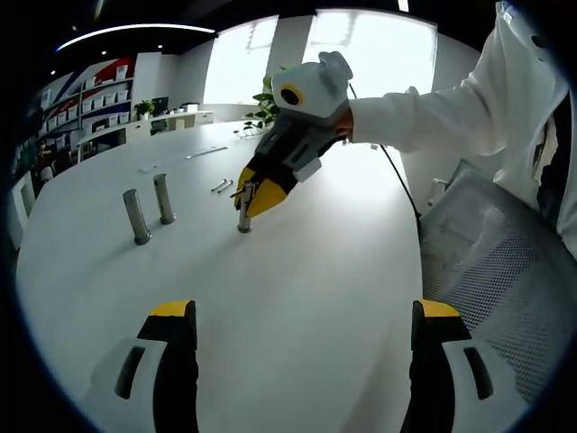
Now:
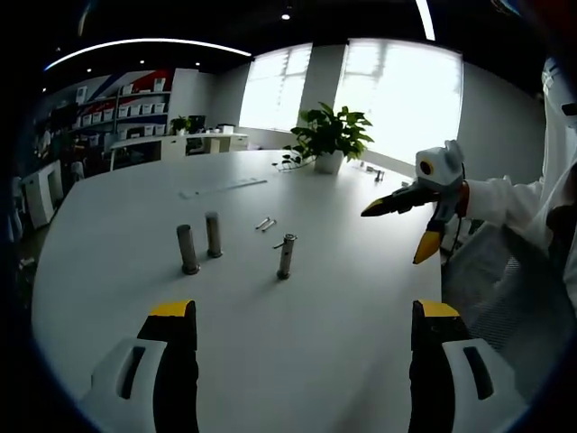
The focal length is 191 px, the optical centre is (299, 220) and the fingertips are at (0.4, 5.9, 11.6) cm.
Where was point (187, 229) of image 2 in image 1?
[132, 194]
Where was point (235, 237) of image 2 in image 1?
[190, 201]
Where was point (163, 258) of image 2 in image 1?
[117, 233]
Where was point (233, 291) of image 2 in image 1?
[186, 255]
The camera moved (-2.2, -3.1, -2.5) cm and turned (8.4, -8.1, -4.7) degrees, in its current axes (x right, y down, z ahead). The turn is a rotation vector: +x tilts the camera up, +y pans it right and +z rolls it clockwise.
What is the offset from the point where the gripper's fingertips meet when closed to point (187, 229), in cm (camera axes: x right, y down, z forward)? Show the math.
Same point in image 1: (132, 194)
Lens distortion: too large to triangulate
Estimated depth ≈ 20.0 cm
Right of the camera ≈ -13.4 cm
Down from the camera ≈ 1.0 cm
Offset = (right, down, depth) - fingertips = (-13.4, 1.0, 20.0) - (0.4, 5.9, 11.6) = (-13.8, -4.9, 8.4) cm
Is that point where the fingertips would close? no
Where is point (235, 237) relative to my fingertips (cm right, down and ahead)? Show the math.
Same point in image 1: (190, 201)
Lens distortion: too large to triangulate
Estimated depth ≈ 31.6 cm
Right of the camera ≈ -11.0 cm
Down from the camera ≈ 2.9 cm
Offset = (right, down, depth) - fingertips = (-11.0, 2.9, 31.6) - (0.4, 5.9, 11.6) = (-11.4, -3.0, 20.0) cm
Is that point where the fingertips would close? no
